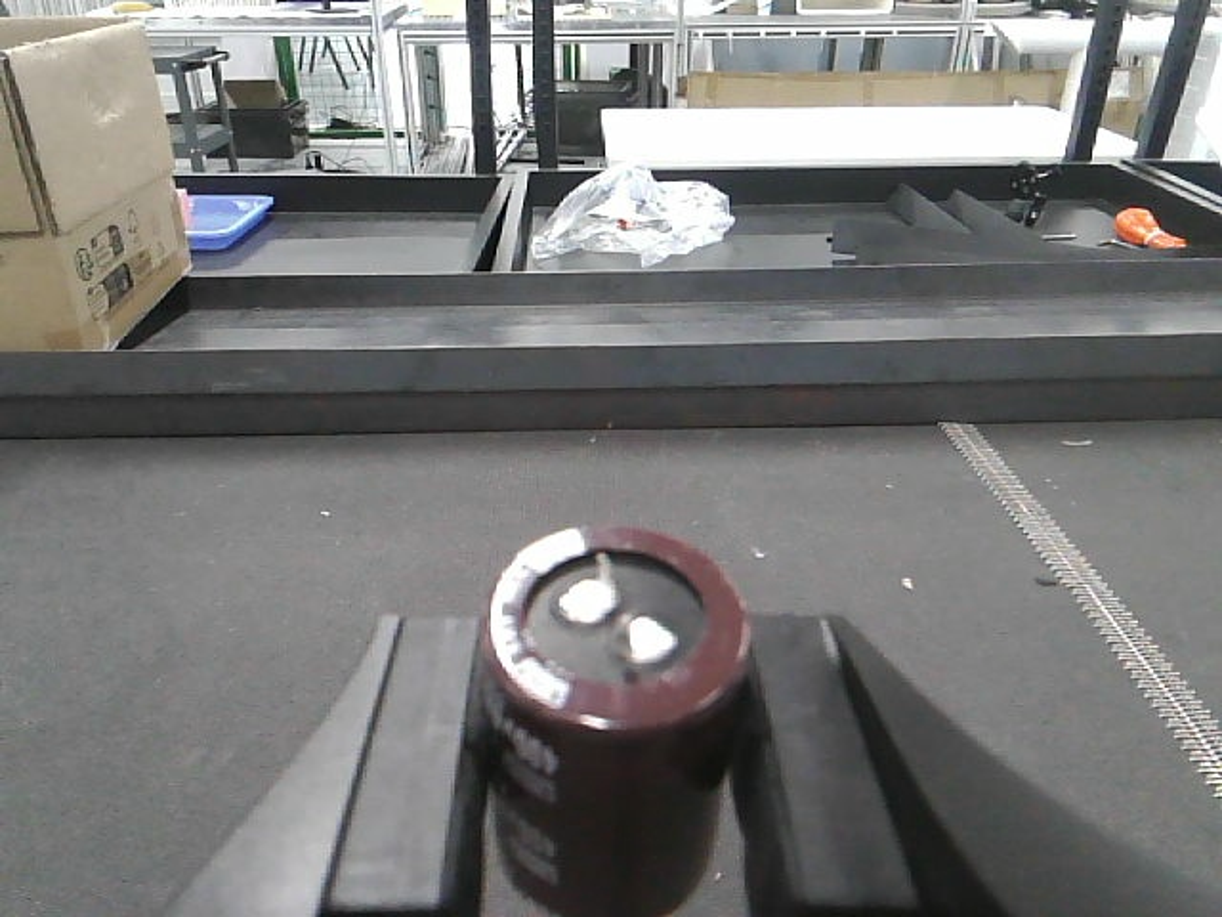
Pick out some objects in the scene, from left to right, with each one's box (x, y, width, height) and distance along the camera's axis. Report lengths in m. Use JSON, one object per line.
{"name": "cardboard box", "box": [0, 17, 189, 333], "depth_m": 0.793}
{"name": "blue plastic tray", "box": [187, 195, 86, 55], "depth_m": 1.591}
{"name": "clear plastic bag", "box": [531, 164, 202, 103], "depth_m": 1.477}
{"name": "orange tool", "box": [1115, 208, 73, 40], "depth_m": 1.477}

